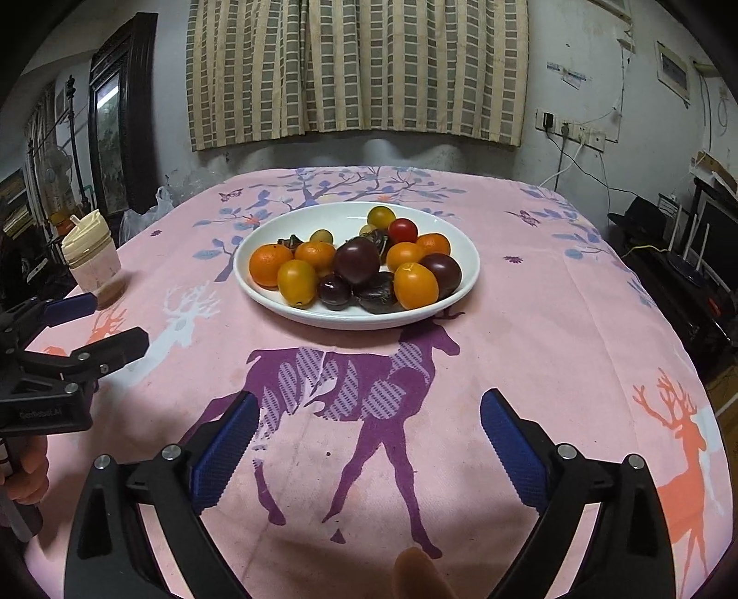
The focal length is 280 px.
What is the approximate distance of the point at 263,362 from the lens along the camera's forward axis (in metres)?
0.207

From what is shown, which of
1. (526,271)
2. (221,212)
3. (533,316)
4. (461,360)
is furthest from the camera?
(221,212)

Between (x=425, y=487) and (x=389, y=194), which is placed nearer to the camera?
(x=425, y=487)

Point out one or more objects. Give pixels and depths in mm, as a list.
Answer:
- white plate (466, 251): 293 mm
- pink tablecloth (530, 349): 210 mm
- red cherry tomato (402, 230): 283 mm
- dark plum (356, 260): 219 mm

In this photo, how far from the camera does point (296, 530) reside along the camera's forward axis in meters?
0.116

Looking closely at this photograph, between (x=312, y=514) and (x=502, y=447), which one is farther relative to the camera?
(x=312, y=514)

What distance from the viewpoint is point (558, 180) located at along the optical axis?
2.890 ft

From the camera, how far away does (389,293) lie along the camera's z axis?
232mm

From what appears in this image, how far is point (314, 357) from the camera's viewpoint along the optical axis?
0.697 ft

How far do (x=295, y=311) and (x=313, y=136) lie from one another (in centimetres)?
110.0

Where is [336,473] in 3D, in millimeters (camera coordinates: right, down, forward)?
(-20, 93, 146)

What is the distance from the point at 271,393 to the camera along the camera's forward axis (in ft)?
0.618

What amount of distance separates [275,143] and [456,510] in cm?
132.8

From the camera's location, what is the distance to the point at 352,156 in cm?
103.2

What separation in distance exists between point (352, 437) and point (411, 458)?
0.038m

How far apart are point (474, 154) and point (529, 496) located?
45.59 inches

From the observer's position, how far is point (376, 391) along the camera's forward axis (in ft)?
0.620

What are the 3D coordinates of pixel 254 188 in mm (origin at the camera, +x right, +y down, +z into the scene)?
(-260, -282, 557)
